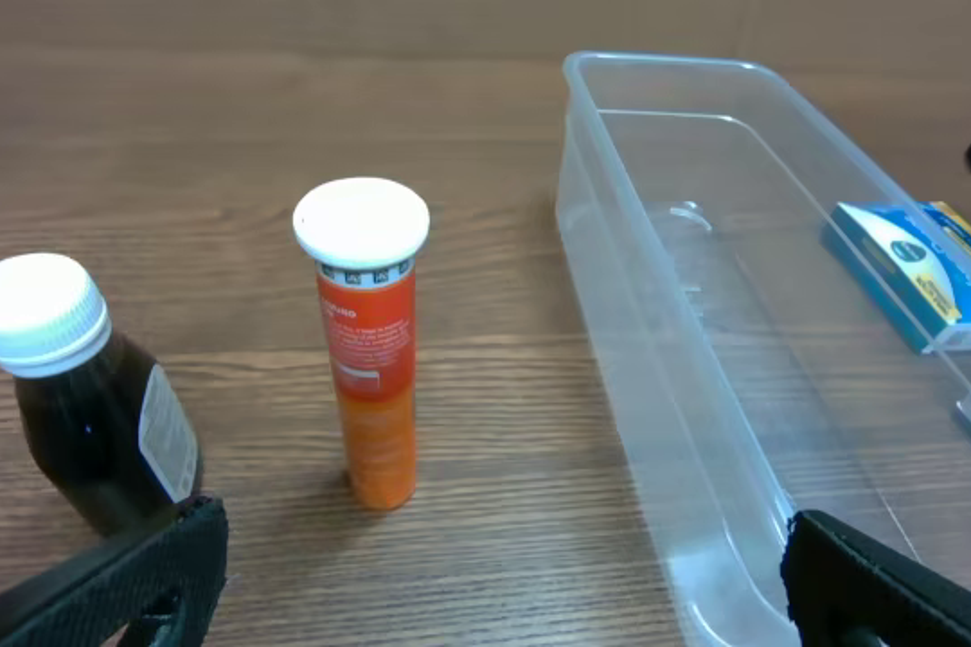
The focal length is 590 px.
do i go right to grab the white cap near x=27, y=304?
A: No
B: Yes
Answer:
A: No
Looking at the wrist feed, should the fingers be moved up or down to point at the white cap near x=27, y=304?
A: up
B: down
Answer:
A: up
Distance the end effector must still advance to draw even with the white cap near x=27, y=304?
A: 3.6 centimetres
B: 6.5 centimetres
Answer:
B: 6.5 centimetres
